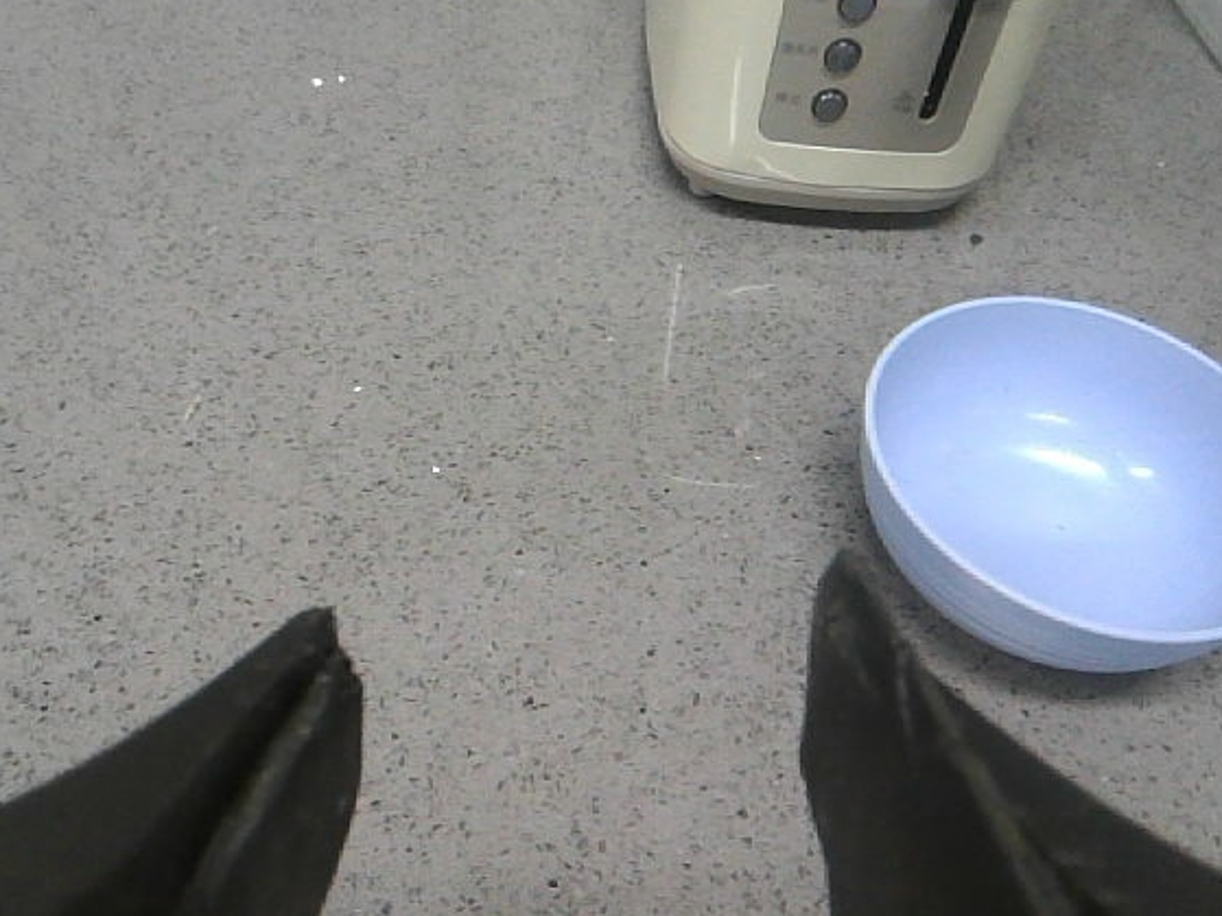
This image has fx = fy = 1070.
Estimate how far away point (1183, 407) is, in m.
0.358
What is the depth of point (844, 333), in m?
0.432
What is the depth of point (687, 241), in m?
0.461
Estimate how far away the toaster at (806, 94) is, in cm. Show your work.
Real size ~ 15.1 cm
Endpoints: (654, 94), (1021, 94)
Apparent size = 1021 - 654 = 367 px
Distance = focal length * real size / apparent size = 1070 * 15.1 / 367 = 44.0 cm
